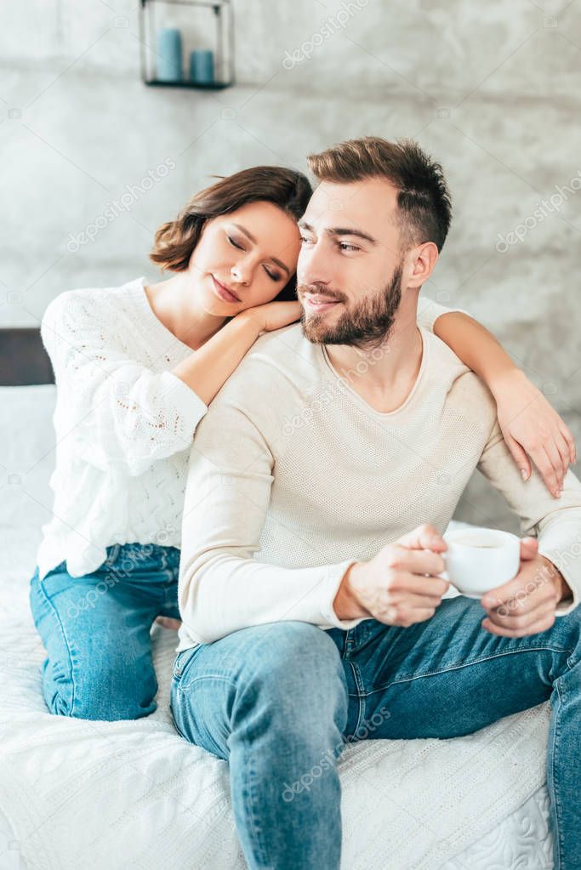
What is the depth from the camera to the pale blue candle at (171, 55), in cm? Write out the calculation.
Edge pixels: (169, 28), (169, 83)
Actual size across the line of sight ≈ 15.7 cm
Size in the image = 83 − 28 = 55 px
Focal length ≈ 850 px
Depth = focal length × actual size / size in the image = 850 × 15.7 / 55 = 242.6 cm
